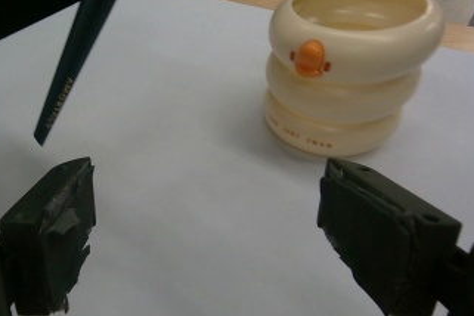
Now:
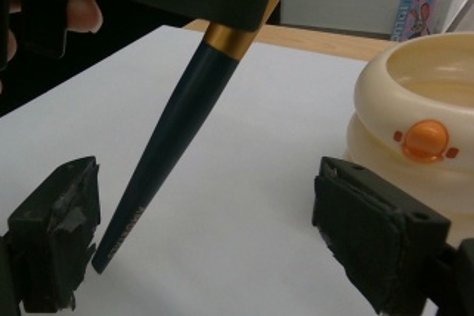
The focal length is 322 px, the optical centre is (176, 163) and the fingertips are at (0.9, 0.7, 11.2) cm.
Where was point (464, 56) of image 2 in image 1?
[355, 1]
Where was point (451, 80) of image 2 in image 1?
[349, 22]
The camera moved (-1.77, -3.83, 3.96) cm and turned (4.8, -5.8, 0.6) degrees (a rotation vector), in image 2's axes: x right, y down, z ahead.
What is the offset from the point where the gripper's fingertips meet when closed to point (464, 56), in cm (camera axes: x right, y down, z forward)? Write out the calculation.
Match in image 1: (355, 1)
Lens distortion: small
Without the rotation = (355, 1) rotated by (-4.8, 5.8, -0.6) degrees = (390, 23)
Shift in x = 390 − 464 = -74 px
Pixels from centre = 390 − 176 = 214 px
Depth = (focal length × move right − pixels from centre × move ahead) / shift = (322 × (-1.77) − 214 × 3.96) / (-74) = (-569.94 − 847.44) / (-74) = -1417.38 / (-74) = 19.2 cm
Right of the camera = (x − centre x) × depth / focal length = (464 − 176) × 19.2 / 322 = 17.2 cm
Down from the camera = (y − centre y) × depth / focal length = (56 − 163) × 19.2 / 322 = -6.4 cm
From the fingertips = (right, down, depth) − fingertips = (17.2, -6.4, 19.2) − (0.9, 0.7, 11.2) = (16.3, -7.1, 8.0) cm
Between the fingers? no
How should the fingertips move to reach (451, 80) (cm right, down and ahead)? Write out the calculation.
Match in image 1: (349, 22)
Lens distortion: small
Without the rotation = (349, 22) rotated by (-4.8, 5.8, -0.6) degrees = (385, 44)
Shift in x = 385 − 451 = -66 px
Pixels from centre = 385 − 176 = 209 px
Depth = (focal length × move right − pixels from centre × move ahead) / shift = (322 × (-1.77) − 209 × 3.96) / (-66) = (-569.94 − 827.64) / (-66) = -1397.58 / (-66) = 21.2 cm
Right of the camera ≈ 18.3 cm
Down from the camera ≈ -5.5 cm
From the fingertips = (right, down, depth) − fingertips = (18.3, -5.5, 21.2) − (0.9, 0.7, 11.2) = (17.4, -6.2, 10.0) cm
Between the fingers? no
